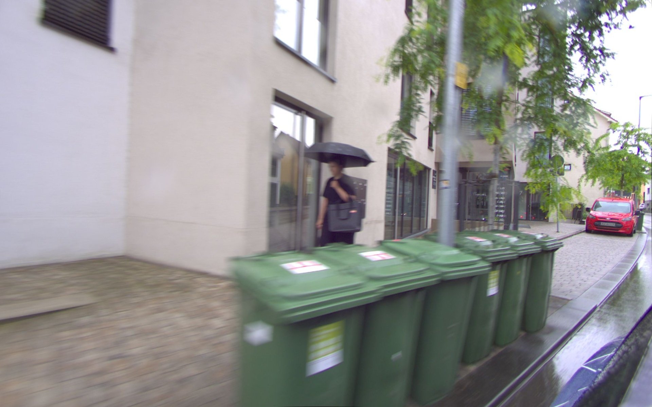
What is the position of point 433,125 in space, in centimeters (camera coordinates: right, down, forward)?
(182, -117, 552)

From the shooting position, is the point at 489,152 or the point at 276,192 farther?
the point at 489,152

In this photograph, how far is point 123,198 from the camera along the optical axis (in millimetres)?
6094

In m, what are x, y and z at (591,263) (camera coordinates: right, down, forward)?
(6.61, 1.51, 8.26)

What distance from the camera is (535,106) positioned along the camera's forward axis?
16.4 ft

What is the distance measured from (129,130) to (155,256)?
227cm

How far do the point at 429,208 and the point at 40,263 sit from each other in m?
12.8

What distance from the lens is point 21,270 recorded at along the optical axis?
15.5 ft

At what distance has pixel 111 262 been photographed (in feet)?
18.2

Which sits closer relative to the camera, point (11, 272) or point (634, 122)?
point (11, 272)

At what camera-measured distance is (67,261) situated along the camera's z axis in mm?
5296

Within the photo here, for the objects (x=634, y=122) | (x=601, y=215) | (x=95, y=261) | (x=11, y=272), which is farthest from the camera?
(x=634, y=122)

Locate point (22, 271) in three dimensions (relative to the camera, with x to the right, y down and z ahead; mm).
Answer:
(-4152, 961, 4684)

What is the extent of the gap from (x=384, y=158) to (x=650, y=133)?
19.6 metres

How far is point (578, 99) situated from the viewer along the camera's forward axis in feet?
15.8

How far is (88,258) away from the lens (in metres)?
5.56

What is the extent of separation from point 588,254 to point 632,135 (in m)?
15.6

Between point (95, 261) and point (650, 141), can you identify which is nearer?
point (95, 261)

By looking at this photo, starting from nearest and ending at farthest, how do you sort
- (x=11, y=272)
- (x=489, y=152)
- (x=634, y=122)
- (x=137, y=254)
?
(x=11, y=272) < (x=137, y=254) < (x=489, y=152) < (x=634, y=122)

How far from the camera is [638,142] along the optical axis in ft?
63.5

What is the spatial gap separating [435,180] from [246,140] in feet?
39.0

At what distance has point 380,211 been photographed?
30.1 feet

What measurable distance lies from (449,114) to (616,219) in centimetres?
1811
